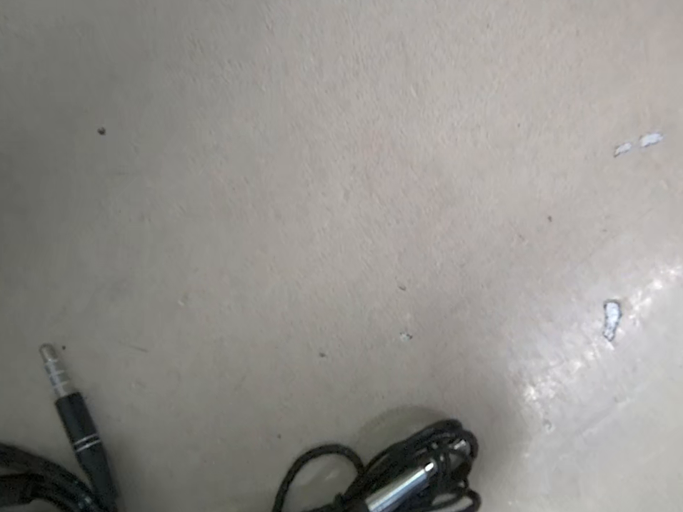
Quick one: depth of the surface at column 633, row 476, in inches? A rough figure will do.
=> Roughly 5 inches.
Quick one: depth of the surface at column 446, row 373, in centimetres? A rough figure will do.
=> Roughly 13 centimetres.
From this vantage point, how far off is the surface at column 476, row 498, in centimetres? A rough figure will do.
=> Roughly 12 centimetres.
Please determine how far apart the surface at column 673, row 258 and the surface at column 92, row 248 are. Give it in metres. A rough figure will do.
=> Roughly 0.16 metres.
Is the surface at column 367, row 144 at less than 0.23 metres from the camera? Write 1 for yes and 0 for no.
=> 1
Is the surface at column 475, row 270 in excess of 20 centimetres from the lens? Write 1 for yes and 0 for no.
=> 0
